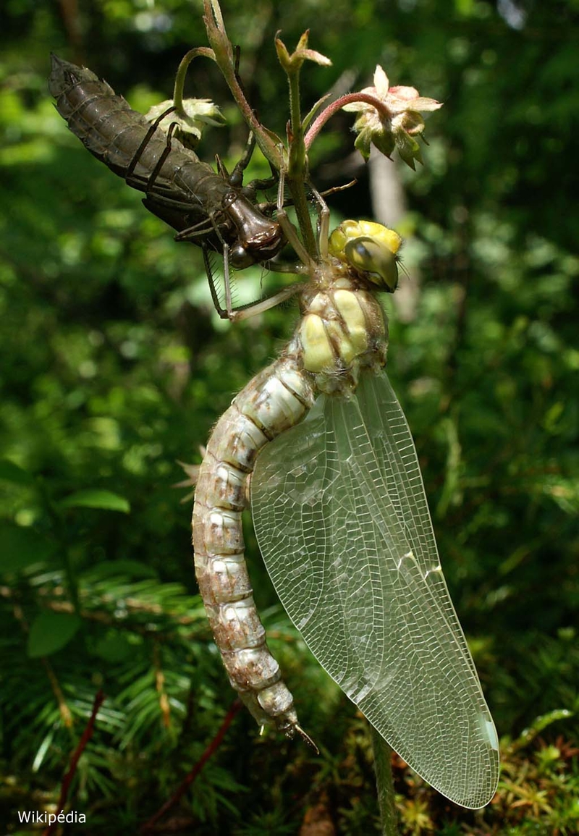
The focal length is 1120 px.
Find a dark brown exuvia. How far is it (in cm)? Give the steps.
Location: (163, 170)
Opposite edges: (50, 74), (269, 258)
Apparent size = sqrt((269 - 50)^2 + (258 - 74)^2) = 286 px
Real size ≈ 3.4 cm
Distance = focal length * real size / apparent size = 1120 * 3.4 / 286 = 13.3 cm
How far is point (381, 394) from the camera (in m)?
0.139
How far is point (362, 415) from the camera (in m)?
0.138
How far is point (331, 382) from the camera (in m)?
0.132
